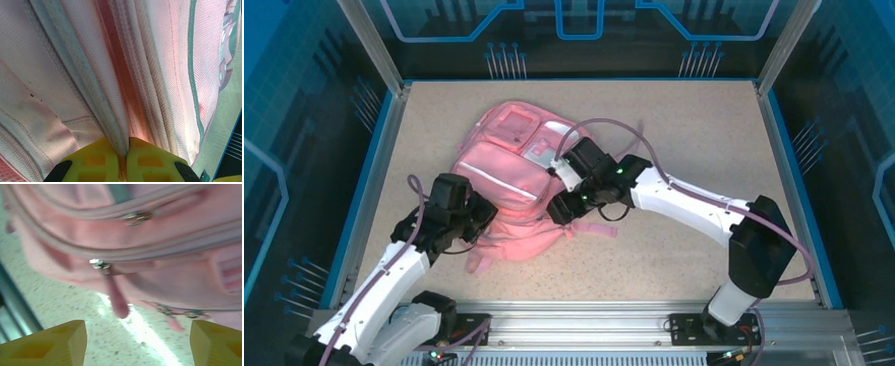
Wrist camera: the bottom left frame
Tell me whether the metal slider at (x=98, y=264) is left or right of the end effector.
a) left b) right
a
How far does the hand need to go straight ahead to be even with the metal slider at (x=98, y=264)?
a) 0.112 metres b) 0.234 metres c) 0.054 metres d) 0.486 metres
c
